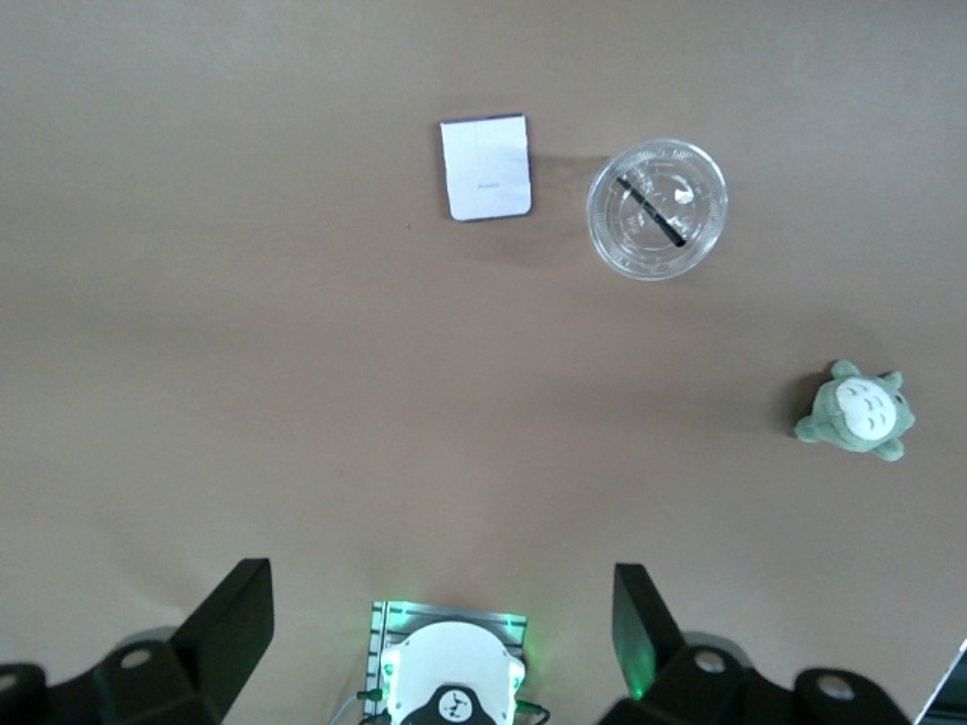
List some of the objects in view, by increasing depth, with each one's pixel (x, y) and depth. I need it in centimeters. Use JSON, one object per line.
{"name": "clear glass bowl", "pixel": [658, 207], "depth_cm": 42.6}
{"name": "green plush toy", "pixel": [854, 411], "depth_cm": 57.0}

